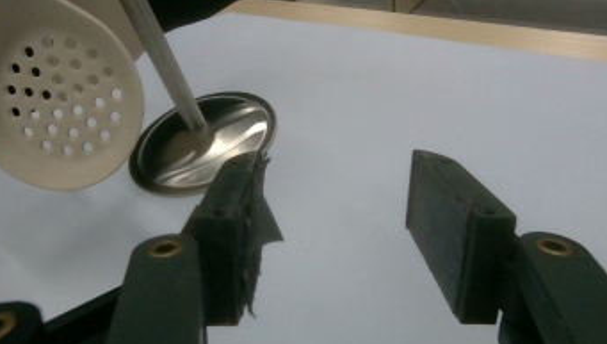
Looking through the camera, the surface at (x=100, y=277) is about 0.281 m away.
The estimated depth of the metal rod near (x=146, y=40) from the camera is 0.290 m.
Between the white table near (x=460, y=93) and the metal rod near (x=146, y=40), the distance is 0.268 m.
